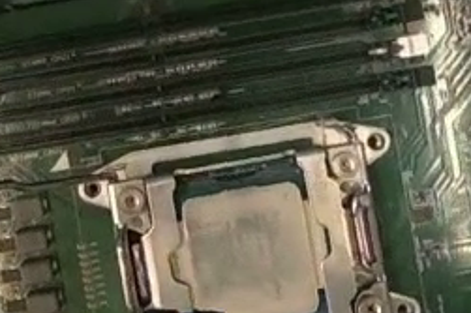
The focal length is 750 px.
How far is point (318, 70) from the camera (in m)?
0.24
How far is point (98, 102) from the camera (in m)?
0.24
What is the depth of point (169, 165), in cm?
24.3
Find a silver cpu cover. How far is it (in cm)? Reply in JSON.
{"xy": [252, 227], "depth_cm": 23.5}
